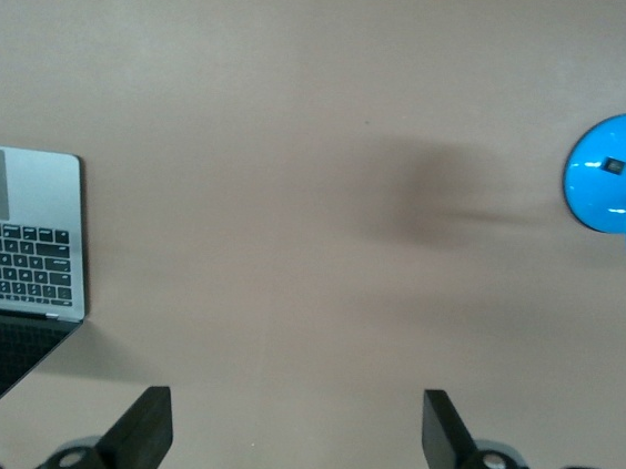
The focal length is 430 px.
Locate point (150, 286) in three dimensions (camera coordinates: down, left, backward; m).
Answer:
(0.066, 0.206, -0.550)

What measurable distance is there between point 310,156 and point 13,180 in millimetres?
349

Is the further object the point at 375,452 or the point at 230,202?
the point at 375,452

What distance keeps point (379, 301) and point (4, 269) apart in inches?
18.45

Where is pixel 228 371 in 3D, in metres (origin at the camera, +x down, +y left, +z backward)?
(0.185, 0.114, -0.577)

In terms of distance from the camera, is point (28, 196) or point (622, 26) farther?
point (28, 196)

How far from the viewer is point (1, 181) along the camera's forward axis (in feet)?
1.687

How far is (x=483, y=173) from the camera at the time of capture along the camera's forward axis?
0.501 m

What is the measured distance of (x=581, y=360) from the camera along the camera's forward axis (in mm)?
557

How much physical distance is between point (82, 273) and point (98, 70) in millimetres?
242

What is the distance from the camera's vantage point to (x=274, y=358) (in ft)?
1.870

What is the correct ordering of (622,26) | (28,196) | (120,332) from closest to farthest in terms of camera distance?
(622,26) < (28,196) < (120,332)

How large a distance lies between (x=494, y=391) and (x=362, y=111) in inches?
16.25

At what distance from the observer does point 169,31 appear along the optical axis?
0.476m

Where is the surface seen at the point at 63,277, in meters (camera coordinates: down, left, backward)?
(0.054, 0.311, -0.543)

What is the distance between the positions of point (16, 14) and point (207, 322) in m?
0.405

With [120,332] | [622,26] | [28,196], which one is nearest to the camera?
[622,26]

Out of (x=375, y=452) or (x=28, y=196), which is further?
(x=375, y=452)

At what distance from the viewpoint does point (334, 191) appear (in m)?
0.512

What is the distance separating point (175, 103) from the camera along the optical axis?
494mm

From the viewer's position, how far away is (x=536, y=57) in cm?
46.8

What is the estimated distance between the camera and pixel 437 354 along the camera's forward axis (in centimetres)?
56.1

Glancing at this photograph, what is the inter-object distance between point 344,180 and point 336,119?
2.77 inches
